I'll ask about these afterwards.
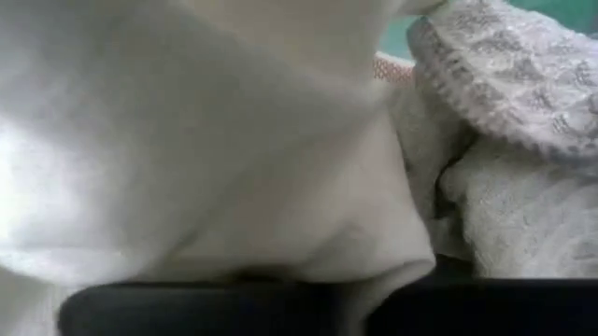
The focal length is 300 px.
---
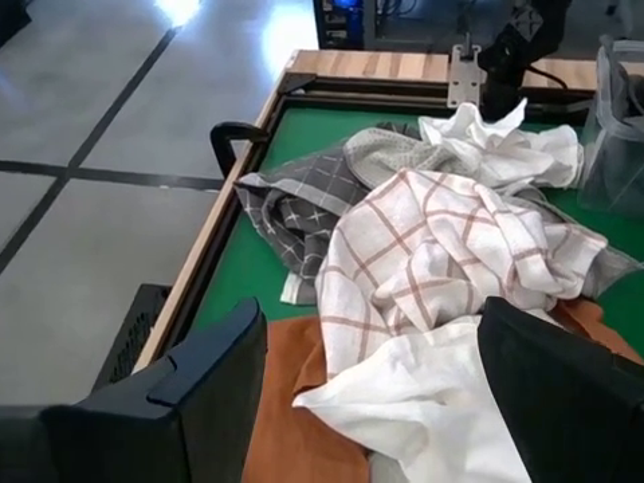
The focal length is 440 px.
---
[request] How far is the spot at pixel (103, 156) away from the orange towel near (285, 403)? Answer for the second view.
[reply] They're about 199.7 centimeters apart.
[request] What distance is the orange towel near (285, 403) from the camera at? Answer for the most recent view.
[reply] Its depth is about 43.5 centimeters.
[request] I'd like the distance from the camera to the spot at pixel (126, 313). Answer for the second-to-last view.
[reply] Its depth is about 3.6 centimeters.
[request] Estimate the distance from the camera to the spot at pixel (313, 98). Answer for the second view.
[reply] That's 76.6 centimeters.
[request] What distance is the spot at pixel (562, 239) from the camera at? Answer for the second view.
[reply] Roughly 43.2 centimeters from the viewpoint.
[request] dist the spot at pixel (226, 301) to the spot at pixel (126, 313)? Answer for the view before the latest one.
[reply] Best guess: 1.2 centimeters.
